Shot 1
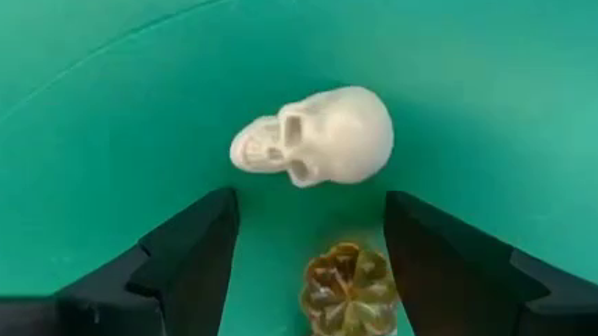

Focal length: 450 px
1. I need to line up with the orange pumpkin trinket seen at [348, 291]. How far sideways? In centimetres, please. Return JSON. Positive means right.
{"right_cm": 0.8}
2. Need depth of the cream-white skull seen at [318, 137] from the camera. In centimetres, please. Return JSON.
{"estimate_cm": 9.5}
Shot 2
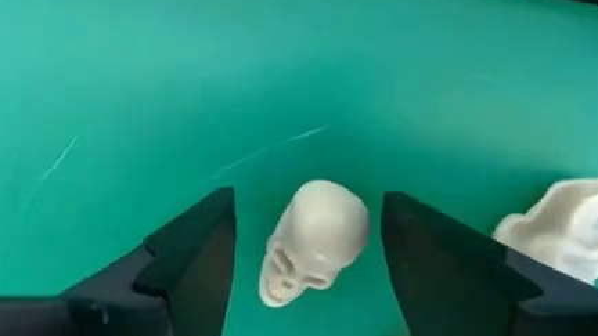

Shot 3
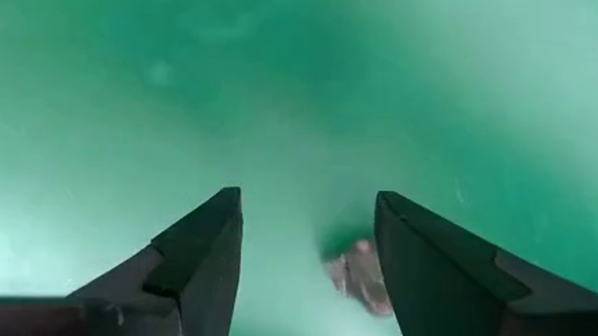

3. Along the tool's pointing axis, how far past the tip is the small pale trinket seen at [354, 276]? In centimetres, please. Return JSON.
{"estimate_cm": 2.6}
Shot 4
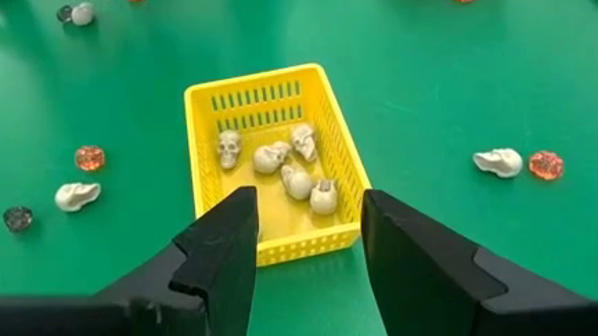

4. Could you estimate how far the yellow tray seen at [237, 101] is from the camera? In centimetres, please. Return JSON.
{"estimate_cm": 37.4}
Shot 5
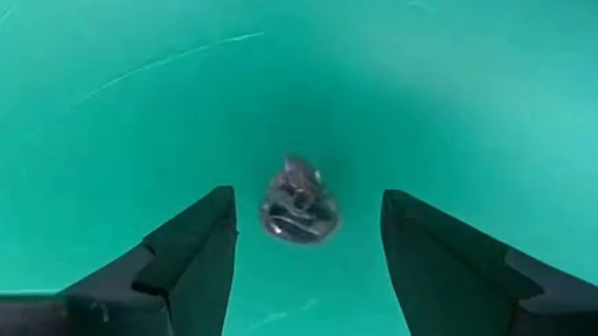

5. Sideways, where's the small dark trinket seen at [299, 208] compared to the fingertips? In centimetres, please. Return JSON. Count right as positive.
{"right_cm": -0.2}
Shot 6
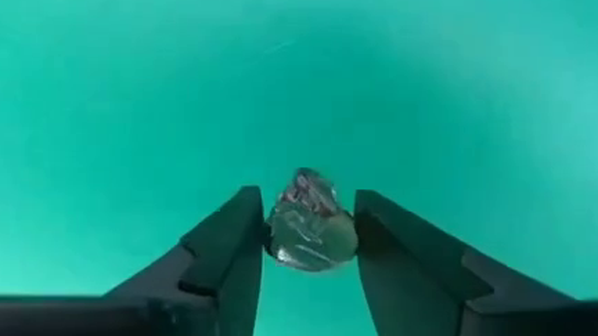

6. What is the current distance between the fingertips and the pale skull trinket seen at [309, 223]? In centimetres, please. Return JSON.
{"estimate_cm": 1.8}
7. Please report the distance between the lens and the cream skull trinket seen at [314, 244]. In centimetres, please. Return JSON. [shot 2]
{"estimate_cm": 10.7}
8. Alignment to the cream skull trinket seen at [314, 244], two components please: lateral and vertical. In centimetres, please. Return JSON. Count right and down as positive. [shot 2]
{"right_cm": 0.1, "down_cm": 0.7}
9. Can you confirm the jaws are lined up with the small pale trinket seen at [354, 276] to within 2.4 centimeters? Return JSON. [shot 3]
{"estimate": false}
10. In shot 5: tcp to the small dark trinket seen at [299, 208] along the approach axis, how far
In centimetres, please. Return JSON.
{"estimate_cm": 1.7}
